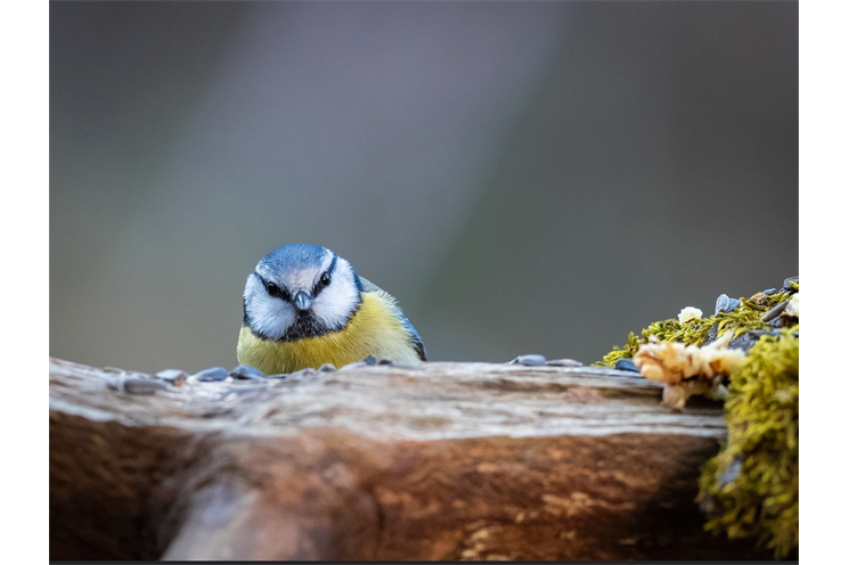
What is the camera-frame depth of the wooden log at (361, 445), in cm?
239.8
